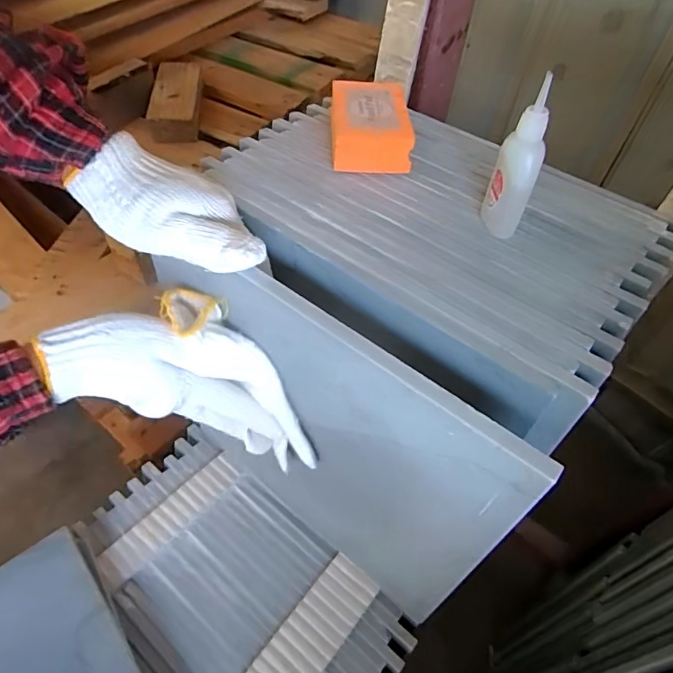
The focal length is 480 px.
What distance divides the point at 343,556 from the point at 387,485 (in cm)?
19.1

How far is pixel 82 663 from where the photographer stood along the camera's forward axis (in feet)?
1.314

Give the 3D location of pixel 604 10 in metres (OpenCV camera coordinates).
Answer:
(0.390, -0.474, 0.706)

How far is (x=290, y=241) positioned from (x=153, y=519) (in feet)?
1.124

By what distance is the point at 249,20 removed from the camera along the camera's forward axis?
2.987ft

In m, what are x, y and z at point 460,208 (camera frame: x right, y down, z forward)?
(0.090, -0.093, 0.353)

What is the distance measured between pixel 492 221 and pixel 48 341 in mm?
298

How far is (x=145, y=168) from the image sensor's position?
29.8 centimetres

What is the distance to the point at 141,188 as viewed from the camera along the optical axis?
288mm

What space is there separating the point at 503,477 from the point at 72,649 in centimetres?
39.6

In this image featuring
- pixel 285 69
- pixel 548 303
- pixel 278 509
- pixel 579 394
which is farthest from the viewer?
pixel 285 69

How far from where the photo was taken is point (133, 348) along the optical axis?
0.312m

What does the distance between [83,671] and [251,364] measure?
0.301 m

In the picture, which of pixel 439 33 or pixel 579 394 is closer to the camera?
pixel 579 394

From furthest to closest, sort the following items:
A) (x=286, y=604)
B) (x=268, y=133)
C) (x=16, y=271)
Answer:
(x=16, y=271)
(x=286, y=604)
(x=268, y=133)

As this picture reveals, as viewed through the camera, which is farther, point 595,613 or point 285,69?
point 285,69

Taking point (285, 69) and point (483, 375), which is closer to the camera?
point (483, 375)

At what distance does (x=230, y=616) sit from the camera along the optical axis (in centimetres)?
45.2

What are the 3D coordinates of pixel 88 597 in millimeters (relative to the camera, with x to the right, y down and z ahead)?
(-217, 229, 426)

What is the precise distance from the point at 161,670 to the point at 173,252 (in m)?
0.373

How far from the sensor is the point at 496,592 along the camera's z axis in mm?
895

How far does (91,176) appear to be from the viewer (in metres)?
0.287

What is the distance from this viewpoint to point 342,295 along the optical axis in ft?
1.031
